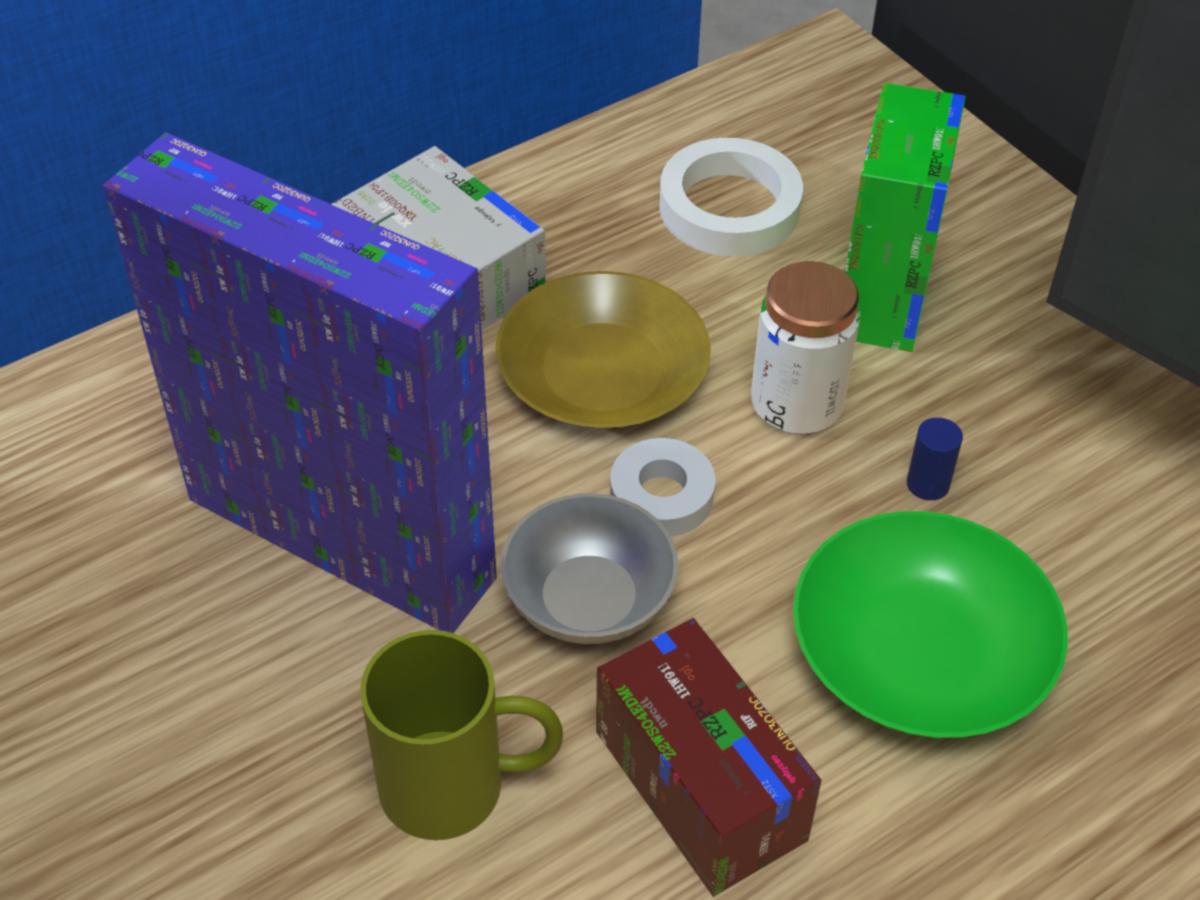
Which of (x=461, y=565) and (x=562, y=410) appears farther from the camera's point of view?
(x=562, y=410)

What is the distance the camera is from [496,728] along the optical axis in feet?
3.16

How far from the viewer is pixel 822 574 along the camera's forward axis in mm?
1088

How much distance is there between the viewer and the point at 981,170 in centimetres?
137.2

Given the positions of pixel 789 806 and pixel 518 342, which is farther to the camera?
pixel 518 342

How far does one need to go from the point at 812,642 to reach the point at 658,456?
175 millimetres

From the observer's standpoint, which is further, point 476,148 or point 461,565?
point 476,148

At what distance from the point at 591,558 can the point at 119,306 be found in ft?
2.03

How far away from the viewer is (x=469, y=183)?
1265 millimetres

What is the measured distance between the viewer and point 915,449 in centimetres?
113.4

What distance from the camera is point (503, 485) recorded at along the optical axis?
116.1cm

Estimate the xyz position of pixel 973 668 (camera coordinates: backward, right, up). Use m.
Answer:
(-1.067, 0.230, -0.135)

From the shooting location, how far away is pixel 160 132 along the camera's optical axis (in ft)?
4.69

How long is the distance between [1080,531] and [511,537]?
376mm

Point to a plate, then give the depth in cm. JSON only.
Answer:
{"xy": [603, 349], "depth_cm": 123.7}

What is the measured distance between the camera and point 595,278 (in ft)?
4.12

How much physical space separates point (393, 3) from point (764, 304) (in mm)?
529

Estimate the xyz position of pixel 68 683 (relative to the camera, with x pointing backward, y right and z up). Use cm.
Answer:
(-105.8, -32.5, -14.3)
